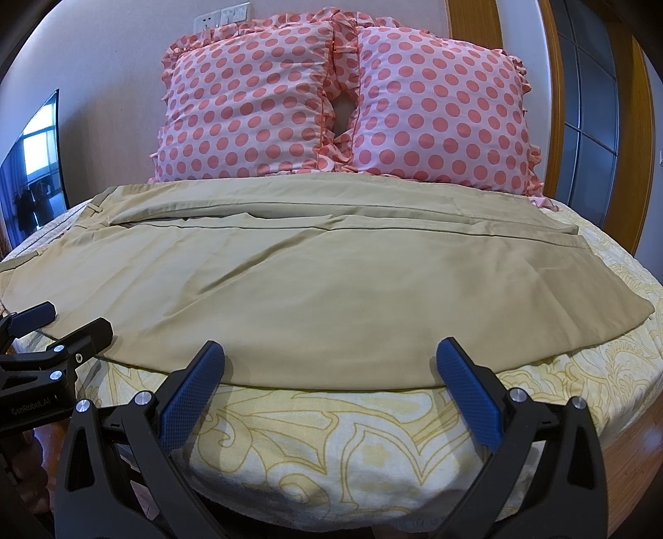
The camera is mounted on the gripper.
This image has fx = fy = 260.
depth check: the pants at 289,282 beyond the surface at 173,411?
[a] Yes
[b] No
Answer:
[a] Yes
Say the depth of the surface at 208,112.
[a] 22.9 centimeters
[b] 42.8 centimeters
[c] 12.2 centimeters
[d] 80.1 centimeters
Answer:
[b] 42.8 centimeters
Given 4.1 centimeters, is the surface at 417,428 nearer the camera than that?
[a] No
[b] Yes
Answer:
[a] No
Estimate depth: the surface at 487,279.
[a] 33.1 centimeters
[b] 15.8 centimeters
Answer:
[b] 15.8 centimeters
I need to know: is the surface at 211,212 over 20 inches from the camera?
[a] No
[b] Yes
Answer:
[a] No
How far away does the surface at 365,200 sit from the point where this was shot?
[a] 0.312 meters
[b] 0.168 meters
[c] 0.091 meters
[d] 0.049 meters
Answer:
[a] 0.312 meters
